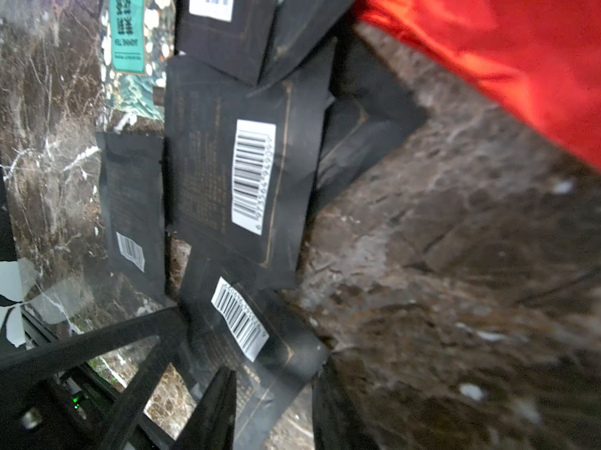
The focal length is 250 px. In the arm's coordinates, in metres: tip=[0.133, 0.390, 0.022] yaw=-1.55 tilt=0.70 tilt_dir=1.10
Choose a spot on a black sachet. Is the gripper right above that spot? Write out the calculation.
Black sachet: pixel (242, 323)
Where the gripper would land: (287, 359)
Gap right in the picture ≈ -0.025 m
Gap up in the picture ≈ 0.008 m
Picture right, in the arm's axes = (cos(yaw), sin(yaw)) = (cos(-1.55), sin(-1.55)) = (0.021, -1.000)
Picture up, in the arm's axes = (-sin(yaw), cos(yaw)) = (1.000, 0.021)
Move = gap right × picture right + gap up × picture up = -0.025 × (0.021, -1.000) + 0.008 × (1.000, 0.021) = (0.007, 0.025) m
Target = tip + move = (0.133, 0.390) + (0.007, 0.025) = (0.140, 0.415) m
Length of the move = √(0.007² + 0.025²) = 0.026 m
Lined up (within 0.02 m)? 0.026 ≥ 0.02, so no
